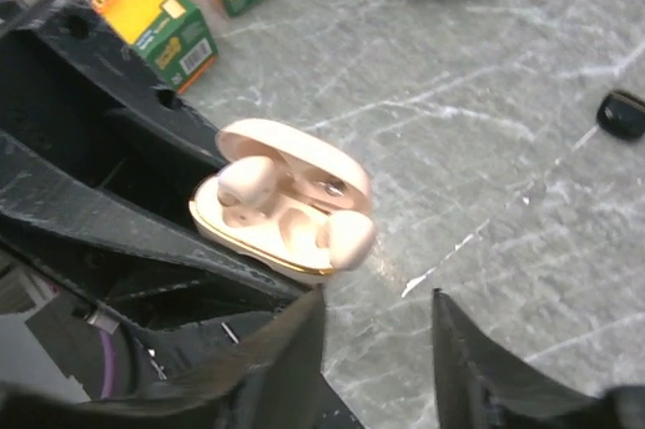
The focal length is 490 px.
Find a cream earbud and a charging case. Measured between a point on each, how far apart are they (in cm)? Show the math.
Cream earbud: at (347, 233), depth ≈ 14.2 cm
Charging case: at (322, 182), depth ≈ 15.7 cm
Difference in the image plane ≈ 1.9 cm
Depth difference = 15.7 - 14.2 = 1.5 cm
Distance = √(difference in the image plane² + depth difference²) = √(1.9² + 1.5²) = 2.4 cm
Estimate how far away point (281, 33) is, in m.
0.521
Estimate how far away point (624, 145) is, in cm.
50.5
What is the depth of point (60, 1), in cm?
15.0
